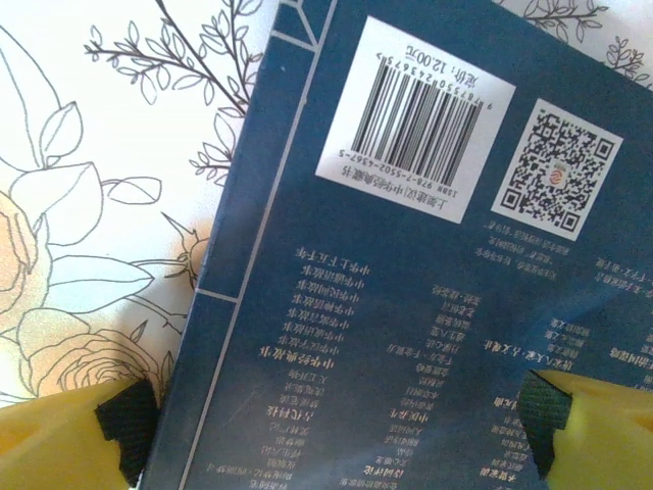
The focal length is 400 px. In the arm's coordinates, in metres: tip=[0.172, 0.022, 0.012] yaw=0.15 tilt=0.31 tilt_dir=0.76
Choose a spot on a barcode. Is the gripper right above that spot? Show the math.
Barcode: at (406, 128)
Going straight down, the gripper lands at: (336, 388)
Gap right in the image ~ 0.017 m
Gap up in the image ~ 0.059 m
Image right, in the arm's axes = (cos(yaw), sin(yaw)) = (cos(0.15), sin(0.15)) = (0.989, 0.149)
Image up, in the arm's axes = (-sin(yaw), cos(yaw)) = (-0.149, 0.989)
Move = gap right * image right + gap up * image up = 0.017 * (0.989, 0.149) + 0.059 * (-0.149, 0.989) = (0.008, 0.061) m
Target = tip + move = (0.172, 0.022) + (0.008, 0.061) = (0.180, 0.083) m
Distance to move = sqrt(0.008**2 + 0.061**2) = 0.062 m
Lined up (within 0.02 m)? 0.062 >= 0.02, so no
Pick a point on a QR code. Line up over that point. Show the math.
QR code: at (558, 168)
Going straight down, the gripper lands at: (336, 388)
Gap right in the image ~ 0.056 m
Gap up in the image ~ 0.049 m
Image right, in the arm's axes = (cos(yaw), sin(yaw)) = (cos(0.15), sin(0.15)) = (0.989, 0.149)
Image up, in the arm's axes = (-sin(yaw), cos(yaw)) = (-0.149, 0.989)
Move = gap right * image right + gap up * image up = 0.056 * (0.989, 0.149) + 0.049 * (-0.149, 0.989) = (0.048, 0.057) m
Target = tip + move = (0.172, 0.022) + (0.048, 0.057) = (0.220, 0.079) m
Distance to move = sqrt(0.048**2 + 0.057**2) = 0.075 m
Already lined up (within 0.02 m)? 0.075 >= 0.02, so no
